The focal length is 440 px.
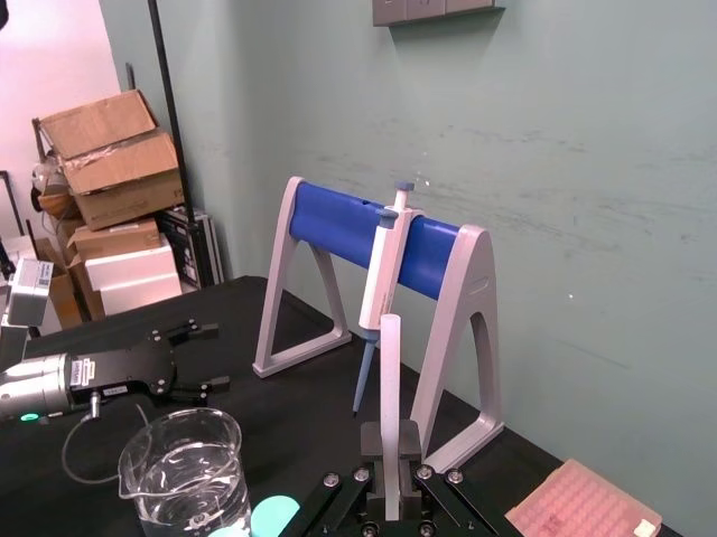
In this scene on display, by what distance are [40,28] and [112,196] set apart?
103.1 cm

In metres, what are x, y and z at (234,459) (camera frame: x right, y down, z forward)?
(-0.101, 0.145, 0.347)

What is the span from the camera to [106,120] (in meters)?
1.56

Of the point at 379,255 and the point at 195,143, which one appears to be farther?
the point at 195,143

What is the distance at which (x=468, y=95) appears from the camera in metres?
0.74

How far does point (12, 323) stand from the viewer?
13.64 inches

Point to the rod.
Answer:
(389, 382)

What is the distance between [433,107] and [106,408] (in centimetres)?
70.5

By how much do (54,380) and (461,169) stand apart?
67.1 centimetres

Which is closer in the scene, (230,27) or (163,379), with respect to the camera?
(163,379)

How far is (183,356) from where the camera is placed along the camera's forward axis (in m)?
0.67

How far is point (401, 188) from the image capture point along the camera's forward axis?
401 millimetres

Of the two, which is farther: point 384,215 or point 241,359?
point 241,359

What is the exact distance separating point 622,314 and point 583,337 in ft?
0.25

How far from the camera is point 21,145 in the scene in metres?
2.07

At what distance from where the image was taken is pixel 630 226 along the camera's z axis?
2.003 feet

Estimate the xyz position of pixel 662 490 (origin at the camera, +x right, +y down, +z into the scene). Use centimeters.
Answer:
(46.8, 33.6, 68.3)

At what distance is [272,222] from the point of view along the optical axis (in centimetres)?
138.5
